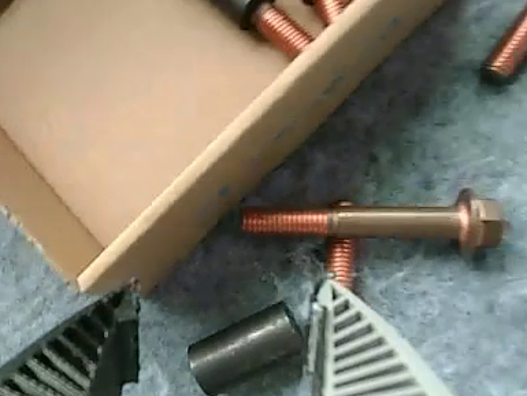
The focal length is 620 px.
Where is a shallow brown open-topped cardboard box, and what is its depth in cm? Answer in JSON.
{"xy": [284, 137], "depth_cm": 18.9}
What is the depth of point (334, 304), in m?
0.11
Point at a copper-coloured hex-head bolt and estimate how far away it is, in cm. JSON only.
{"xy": [373, 219], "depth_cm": 18.7}
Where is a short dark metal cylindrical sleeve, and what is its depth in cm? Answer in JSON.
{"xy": [245, 348], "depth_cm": 18.8}
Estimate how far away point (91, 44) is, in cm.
23.8
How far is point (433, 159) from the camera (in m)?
0.20
